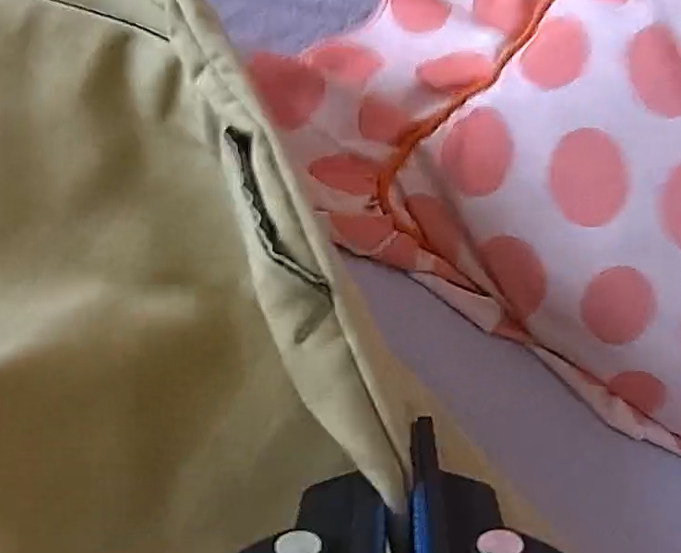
In this image, the depth of the point at (612, 419) is roughly 19.2 cm.
Checking the point at (92, 43) against the pale lilac sheet seen at (597, 477), the one with less depth is the point at (92, 43).
As for the point at (132, 336) and the point at (438, 178), the farther away is the point at (438, 178).
The estimated depth of the point at (531, 475) from the camera is 16.6 cm.
The point at (302, 166) lies at roughly 17.4 cm from the camera.
The point at (137, 79) is at a depth of 15.6 cm.
The actual distance between the pale lilac sheet seen at (597, 477) and the point at (531, 475) is close to 3.4 cm.
The direct distance between the point at (438, 178) and the point at (132, 336) works out to 10.9 cm.
